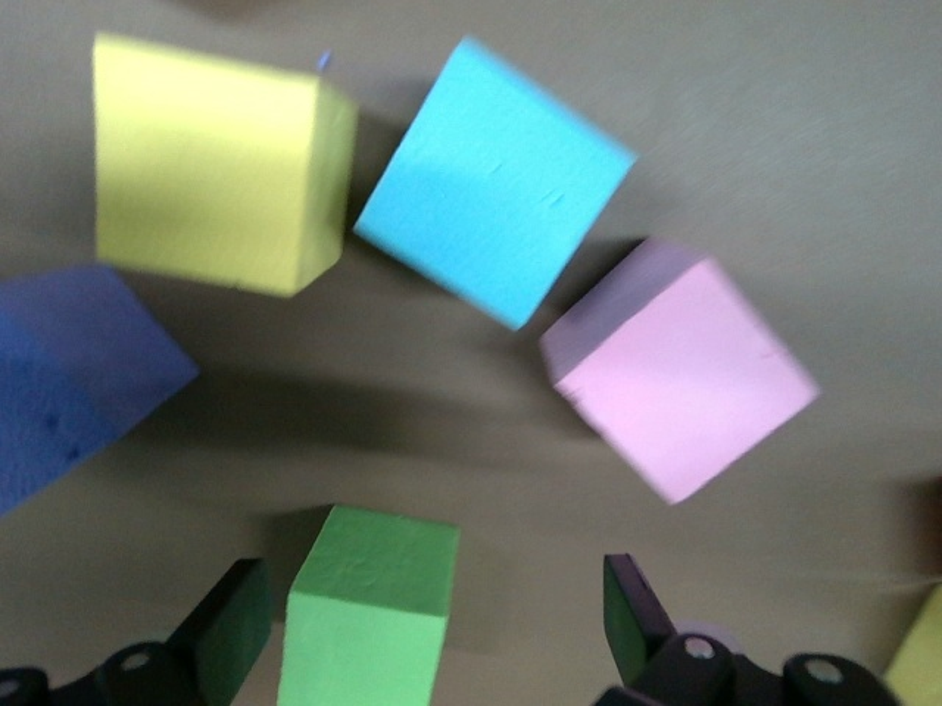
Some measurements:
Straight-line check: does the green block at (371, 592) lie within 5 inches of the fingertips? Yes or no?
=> Yes.
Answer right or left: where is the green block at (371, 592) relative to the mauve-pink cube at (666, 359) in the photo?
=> Left.
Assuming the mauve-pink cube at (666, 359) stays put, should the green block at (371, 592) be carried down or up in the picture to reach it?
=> Up.
